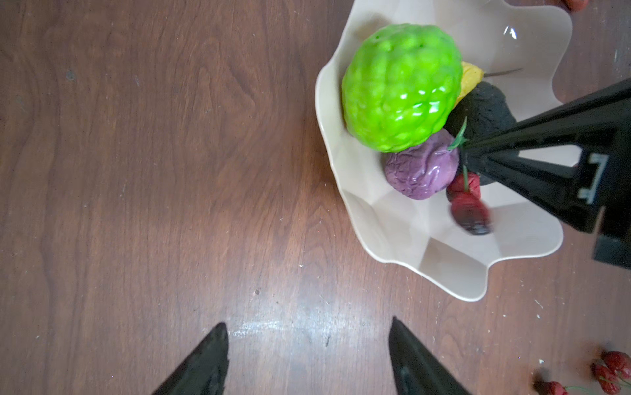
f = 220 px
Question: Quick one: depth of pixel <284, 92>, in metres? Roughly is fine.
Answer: 0.20 metres.

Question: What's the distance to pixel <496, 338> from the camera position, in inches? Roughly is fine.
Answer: 10 inches.

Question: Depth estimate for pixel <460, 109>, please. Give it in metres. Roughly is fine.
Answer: 0.19 metres.

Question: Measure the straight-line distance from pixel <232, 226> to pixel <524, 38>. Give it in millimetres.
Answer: 297 millimetres.

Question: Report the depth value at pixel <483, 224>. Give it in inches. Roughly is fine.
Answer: 7 inches.

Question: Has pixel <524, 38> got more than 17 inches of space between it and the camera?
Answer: No.

